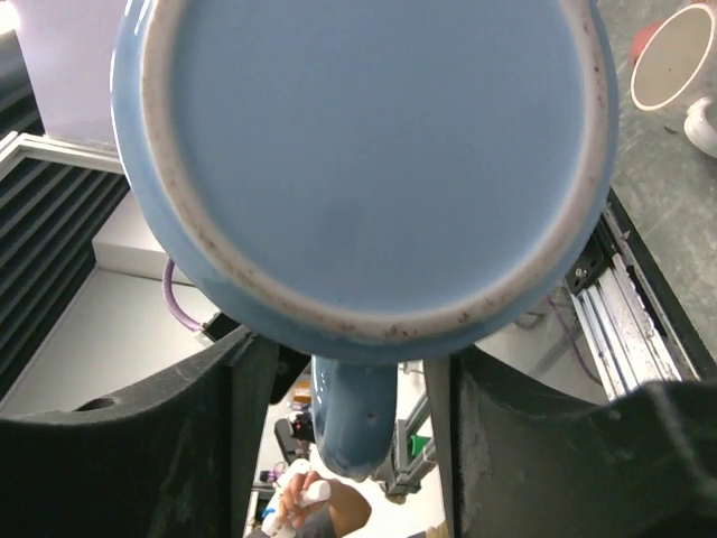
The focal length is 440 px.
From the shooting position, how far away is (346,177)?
8.3cm

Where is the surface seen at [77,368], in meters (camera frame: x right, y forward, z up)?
(-1.801, 2.716, -0.637)

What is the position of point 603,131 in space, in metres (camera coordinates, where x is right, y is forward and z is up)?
(0.047, 0.087, 0.027)

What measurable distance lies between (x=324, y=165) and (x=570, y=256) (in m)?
0.053

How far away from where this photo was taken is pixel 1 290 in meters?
2.364

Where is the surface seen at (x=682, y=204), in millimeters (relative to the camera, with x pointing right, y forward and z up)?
(298, 411, 58)

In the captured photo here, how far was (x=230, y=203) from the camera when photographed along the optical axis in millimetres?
80

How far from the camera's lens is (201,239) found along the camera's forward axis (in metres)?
0.079

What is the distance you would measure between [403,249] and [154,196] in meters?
0.047

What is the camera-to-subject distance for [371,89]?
0.083 m

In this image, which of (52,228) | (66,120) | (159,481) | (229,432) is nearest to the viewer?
(159,481)

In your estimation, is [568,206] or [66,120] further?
[66,120]

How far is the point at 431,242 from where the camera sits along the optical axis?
86 millimetres

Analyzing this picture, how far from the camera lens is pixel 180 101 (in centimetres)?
7.8

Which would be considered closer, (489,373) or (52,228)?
(489,373)

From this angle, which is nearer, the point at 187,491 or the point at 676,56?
the point at 187,491

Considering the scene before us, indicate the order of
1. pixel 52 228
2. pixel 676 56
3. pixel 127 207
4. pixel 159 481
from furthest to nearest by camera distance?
pixel 127 207
pixel 52 228
pixel 676 56
pixel 159 481

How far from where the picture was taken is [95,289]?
3.070 m

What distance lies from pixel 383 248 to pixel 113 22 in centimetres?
82.8

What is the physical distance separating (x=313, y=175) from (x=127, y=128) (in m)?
0.035

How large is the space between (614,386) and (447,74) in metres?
0.474

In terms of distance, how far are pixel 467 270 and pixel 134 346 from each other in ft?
10.611

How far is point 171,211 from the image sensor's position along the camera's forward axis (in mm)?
79
